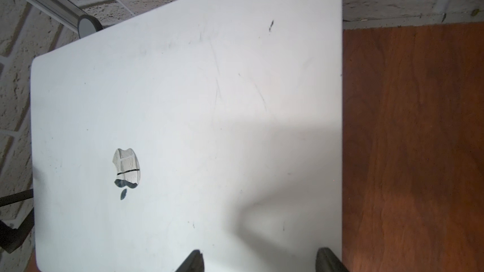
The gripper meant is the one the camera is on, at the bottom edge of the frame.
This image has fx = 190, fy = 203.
Q: In this image, how far are the gripper's fingertips from the grey apple logo at (125, 159), in mm? Answer in JSON.
A: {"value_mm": 130}
